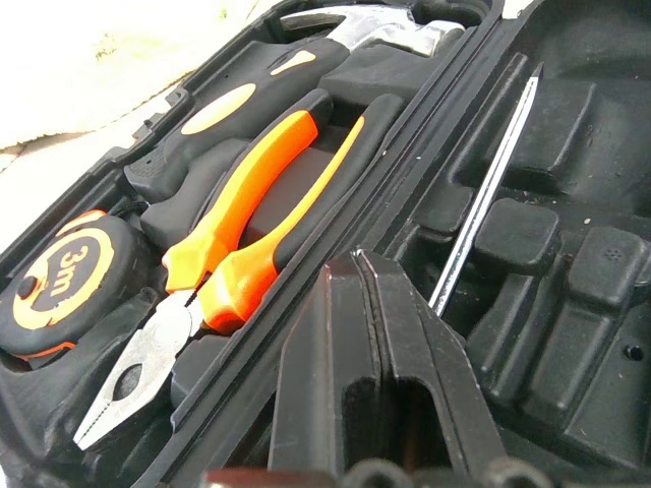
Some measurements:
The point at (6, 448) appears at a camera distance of 0.117 m.
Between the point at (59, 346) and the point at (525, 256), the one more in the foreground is the point at (525, 256).
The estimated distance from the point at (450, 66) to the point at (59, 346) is 0.167 m.
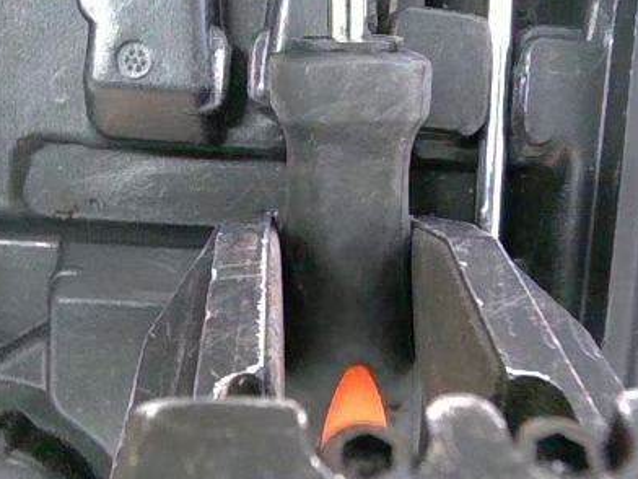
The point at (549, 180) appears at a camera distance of 0.107 m.
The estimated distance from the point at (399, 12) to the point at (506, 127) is 0.026 m.
